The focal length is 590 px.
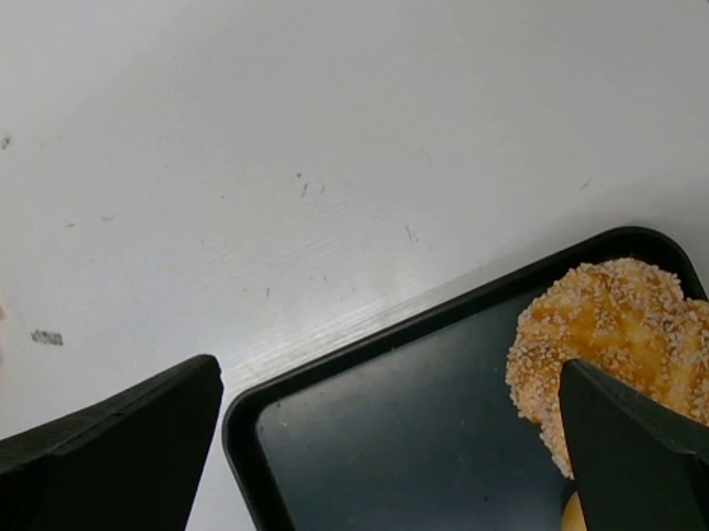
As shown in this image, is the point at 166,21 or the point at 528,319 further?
the point at 166,21

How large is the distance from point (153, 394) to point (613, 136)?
0.345m

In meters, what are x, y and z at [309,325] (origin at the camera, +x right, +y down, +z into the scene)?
(-0.032, 0.044, 0.438)

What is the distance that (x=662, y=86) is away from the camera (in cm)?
36.3

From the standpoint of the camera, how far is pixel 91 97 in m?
0.498

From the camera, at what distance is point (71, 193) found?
0.504 m

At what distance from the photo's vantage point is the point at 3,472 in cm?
8.0

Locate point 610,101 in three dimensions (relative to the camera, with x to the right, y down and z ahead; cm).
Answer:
(16.5, -10.6, 37.3)

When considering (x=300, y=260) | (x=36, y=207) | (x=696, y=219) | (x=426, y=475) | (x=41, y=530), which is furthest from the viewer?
(x=36, y=207)

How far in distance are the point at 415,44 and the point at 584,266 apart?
204 mm

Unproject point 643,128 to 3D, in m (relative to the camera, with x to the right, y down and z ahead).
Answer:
(0.185, -0.088, 0.367)

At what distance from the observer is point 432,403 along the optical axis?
1.332ft

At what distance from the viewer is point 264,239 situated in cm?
45.0

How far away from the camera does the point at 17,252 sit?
0.521 meters

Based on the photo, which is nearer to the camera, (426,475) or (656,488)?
(656,488)

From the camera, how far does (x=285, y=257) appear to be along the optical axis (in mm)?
444

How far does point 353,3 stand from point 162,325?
28.1cm

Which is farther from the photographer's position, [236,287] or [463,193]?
[236,287]

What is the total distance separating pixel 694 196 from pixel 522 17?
0.163 m

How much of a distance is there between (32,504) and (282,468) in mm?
380

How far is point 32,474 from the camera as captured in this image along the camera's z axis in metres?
0.082

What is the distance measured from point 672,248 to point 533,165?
0.103 m

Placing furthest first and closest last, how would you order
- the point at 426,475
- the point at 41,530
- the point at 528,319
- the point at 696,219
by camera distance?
1. the point at 426,475
2. the point at 696,219
3. the point at 528,319
4. the point at 41,530
